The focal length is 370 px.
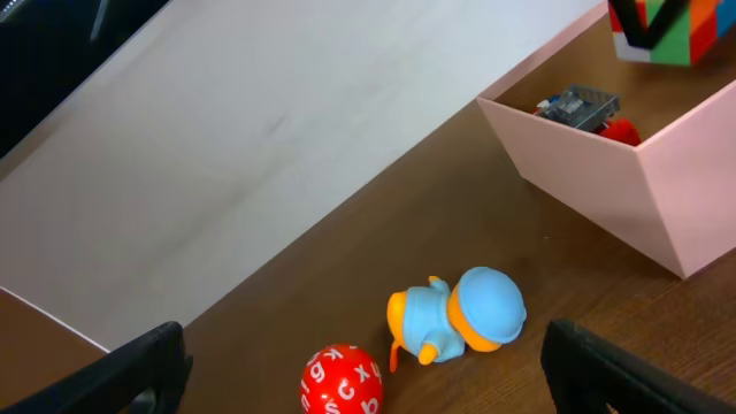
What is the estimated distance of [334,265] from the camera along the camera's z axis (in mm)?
512

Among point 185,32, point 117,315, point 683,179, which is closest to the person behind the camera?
point 683,179

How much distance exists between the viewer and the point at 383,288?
0.405 meters

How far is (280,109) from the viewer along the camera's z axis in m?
0.570

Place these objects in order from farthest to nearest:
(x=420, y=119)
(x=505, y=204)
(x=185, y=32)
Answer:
(x=420, y=119), (x=185, y=32), (x=505, y=204)

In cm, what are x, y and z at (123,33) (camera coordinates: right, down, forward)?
(-33.8, -24.0, 50.9)

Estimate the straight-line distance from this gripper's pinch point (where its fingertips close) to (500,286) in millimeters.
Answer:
187

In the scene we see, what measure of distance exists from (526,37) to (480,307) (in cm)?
50.5

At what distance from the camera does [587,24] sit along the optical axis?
13.13 inches

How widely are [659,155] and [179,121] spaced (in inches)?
22.59

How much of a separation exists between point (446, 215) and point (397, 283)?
98 millimetres

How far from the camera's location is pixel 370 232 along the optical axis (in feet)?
1.674

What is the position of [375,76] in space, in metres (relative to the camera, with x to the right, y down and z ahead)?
(0.010, -0.202, 0.573)

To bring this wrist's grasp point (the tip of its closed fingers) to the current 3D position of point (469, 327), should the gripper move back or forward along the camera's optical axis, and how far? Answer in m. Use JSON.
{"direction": "forward", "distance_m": 0.159}

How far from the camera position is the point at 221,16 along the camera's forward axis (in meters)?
0.510

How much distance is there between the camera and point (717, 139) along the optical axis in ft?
0.605

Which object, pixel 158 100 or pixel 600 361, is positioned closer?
pixel 600 361

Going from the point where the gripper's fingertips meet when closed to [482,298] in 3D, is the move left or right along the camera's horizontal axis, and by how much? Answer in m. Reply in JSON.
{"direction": "right", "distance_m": 0.078}

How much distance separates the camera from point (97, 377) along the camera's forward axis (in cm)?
6.6

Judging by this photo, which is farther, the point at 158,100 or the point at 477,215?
the point at 158,100

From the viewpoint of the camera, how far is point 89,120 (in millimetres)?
534

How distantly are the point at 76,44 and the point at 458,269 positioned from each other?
1.907 feet

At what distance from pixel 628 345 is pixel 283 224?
1.722ft

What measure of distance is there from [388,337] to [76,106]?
21.18 inches

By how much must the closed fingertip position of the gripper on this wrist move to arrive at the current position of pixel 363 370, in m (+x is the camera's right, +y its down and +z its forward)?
(-0.003, 0.087, 0.180)

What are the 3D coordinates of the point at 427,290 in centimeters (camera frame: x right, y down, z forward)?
(4.7, 6.6, 30.0)

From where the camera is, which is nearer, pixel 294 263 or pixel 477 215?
pixel 477 215
